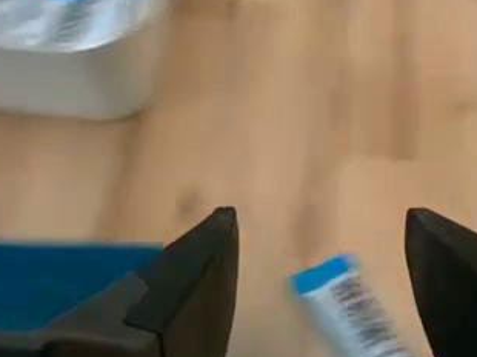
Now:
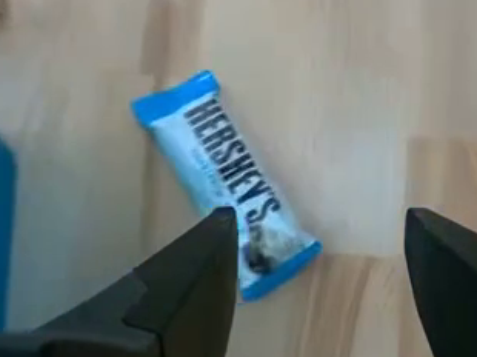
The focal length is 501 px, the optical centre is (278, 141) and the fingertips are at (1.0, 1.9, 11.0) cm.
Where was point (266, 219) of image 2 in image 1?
out of view
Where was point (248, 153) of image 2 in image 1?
[380, 320]
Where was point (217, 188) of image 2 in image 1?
[359, 348]
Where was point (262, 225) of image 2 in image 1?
out of view
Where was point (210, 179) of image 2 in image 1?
[353, 341]
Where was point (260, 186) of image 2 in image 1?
[391, 348]
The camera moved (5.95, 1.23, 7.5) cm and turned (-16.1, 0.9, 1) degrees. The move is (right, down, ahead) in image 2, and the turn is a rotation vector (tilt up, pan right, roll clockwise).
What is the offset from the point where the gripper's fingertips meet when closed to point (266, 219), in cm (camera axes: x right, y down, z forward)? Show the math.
Match in image 1: out of view, so can't triangulate
Depth ≈ 18.3 cm
Right of the camera = (x - centre x) * depth / focal length = (266 - 278) * 18.3 / 501 = -0.4 cm
Down from the camera = (y - centre y) * depth / focal length = (219 - 141) * 18.3 / 501 = 2.8 cm
Offset = (right, down, depth) - fingertips = (-0.4, 2.8, 18.3) - (1.0, 1.9, 11.0) = (-1.4, 0.9, 7.3) cm
Would closing now pinch that exact spot? no
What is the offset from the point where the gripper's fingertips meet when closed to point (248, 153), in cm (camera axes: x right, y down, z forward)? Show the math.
Match in image 1: (380, 320)
Lens distortion: small
With the camera's turn undone = (380, 320) rotated by (16.1, -0.9, -1) degrees = (368, 170)
Parallax in x = 368 - 248 = 120 px
Pixels from centre = 368 - 278 = 90 px
Depth = (focal length * move right - pixels from centre * move ahead) / parallax = (501 * 5.95 - 90 * 7.5) / 120 = (2980.95 - 675) / 120 = 2305.95 / 120 = 19.2 cm
Right of the camera = (x - centre x) * depth / focal length = (248 - 278) * 19.2 / 501 = -1.1 cm
Down from the camera = (y - centre y) * depth / focal length = (153 - 141) * 19.2 / 501 = 0.5 cm
Offset = (right, down, depth) - fingertips = (-1.1, 0.5, 19.2) - (1.0, 1.9, 11.0) = (-2.1, -1.4, 8.2) cm
Would closing now pinch that exact spot? no
